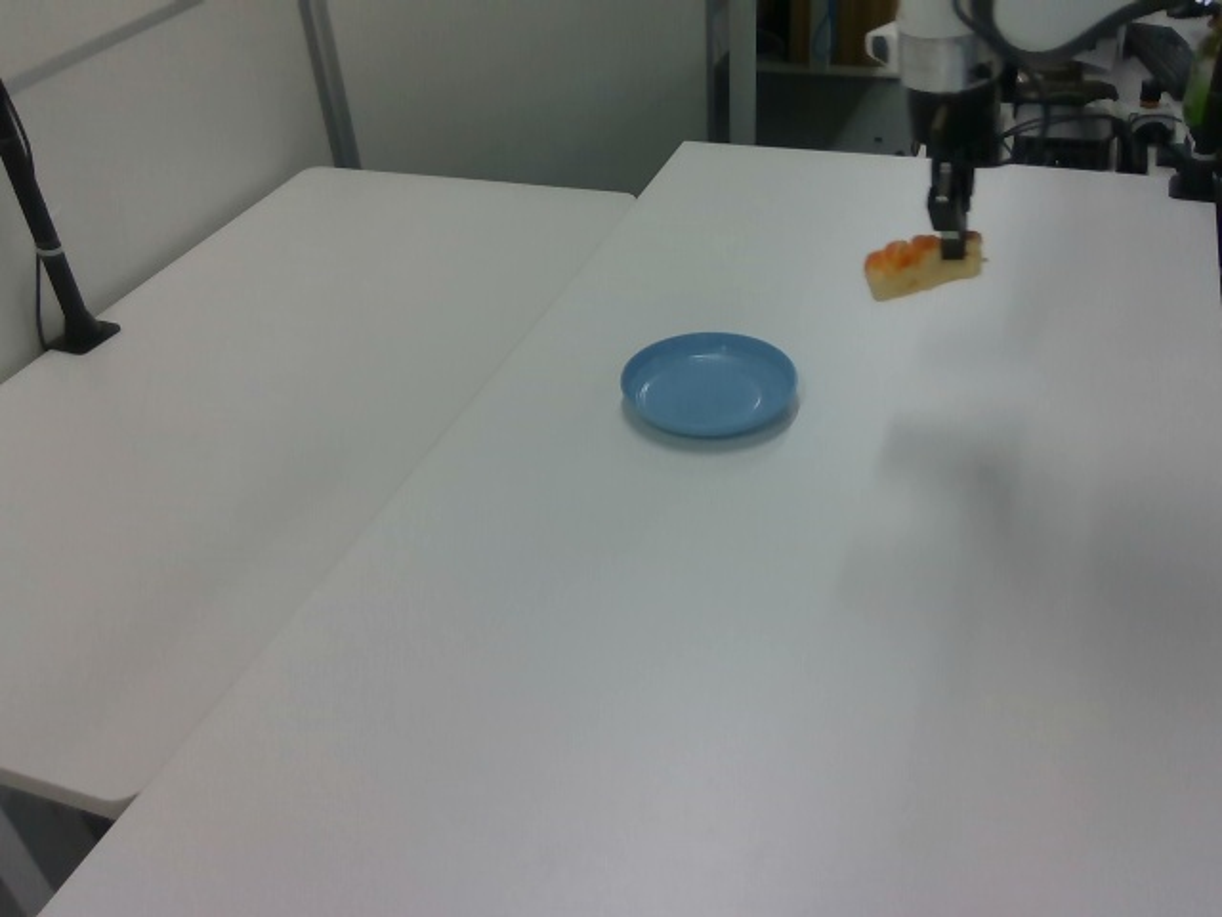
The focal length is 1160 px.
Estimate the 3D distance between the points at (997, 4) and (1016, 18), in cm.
1.7
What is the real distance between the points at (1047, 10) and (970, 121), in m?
0.182
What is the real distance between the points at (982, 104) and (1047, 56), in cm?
14.4
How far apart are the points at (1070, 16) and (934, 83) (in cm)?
16.5
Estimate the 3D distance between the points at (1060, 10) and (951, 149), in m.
0.205
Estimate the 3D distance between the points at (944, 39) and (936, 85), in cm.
4.0
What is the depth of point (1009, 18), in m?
0.846
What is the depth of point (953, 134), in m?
1.018
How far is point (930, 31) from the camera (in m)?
0.960
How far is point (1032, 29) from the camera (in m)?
0.843
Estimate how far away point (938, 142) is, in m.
1.027
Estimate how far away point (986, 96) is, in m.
1.003
